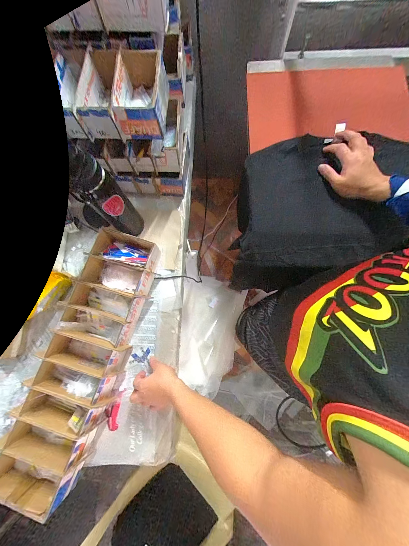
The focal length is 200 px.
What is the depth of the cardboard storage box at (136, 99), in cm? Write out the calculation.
Opposite edges: (141, 50), (138, 138)
Actual size ≈ 19.2 cm
Apparent size = √((141 − 138)² + (138 − 50)²) = 88 px
Distance from the camera = focal length × actual size / apparent size = 200 × 19.2 / 88 = 43.6 cm
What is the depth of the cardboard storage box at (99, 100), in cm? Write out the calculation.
Opposite edges: (95, 49), (101, 139)
Actual size ≈ 20.2 cm
Apparent size = √((101 − 95)² + (139 − 49)²) = 90 px
Distance from the camera = focal length × actual size / apparent size = 200 × 20.2 / 90 = 44.9 cm
